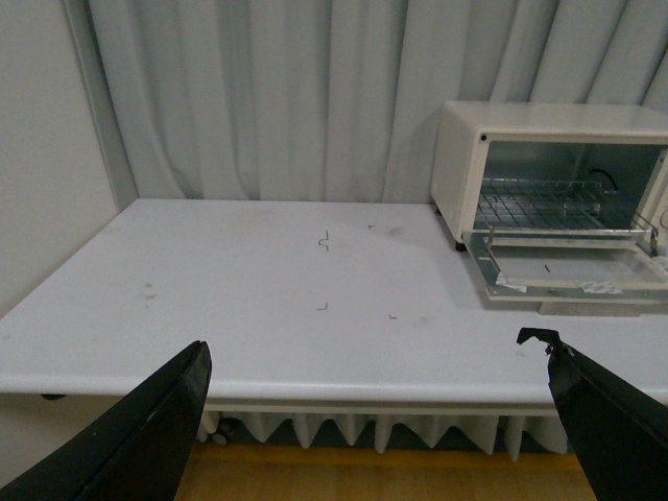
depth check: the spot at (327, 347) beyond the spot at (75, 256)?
No
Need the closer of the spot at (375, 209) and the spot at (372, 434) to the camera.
spot at (375, 209)
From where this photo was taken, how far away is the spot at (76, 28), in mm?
637
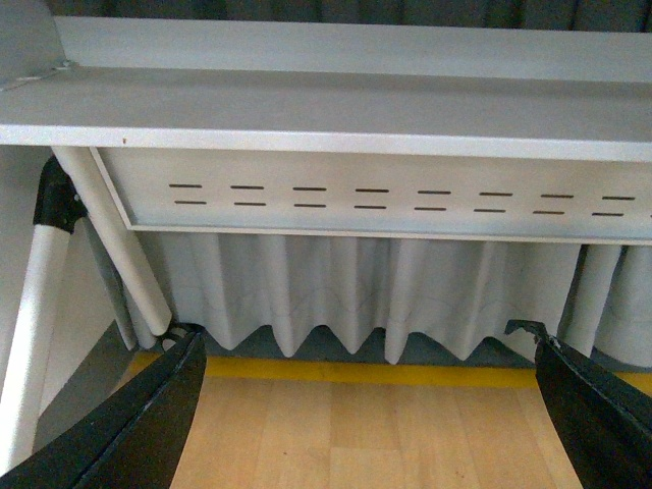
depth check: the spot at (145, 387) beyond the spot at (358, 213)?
No
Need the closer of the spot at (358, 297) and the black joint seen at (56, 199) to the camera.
black joint seen at (56, 199)
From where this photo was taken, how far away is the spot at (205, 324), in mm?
839
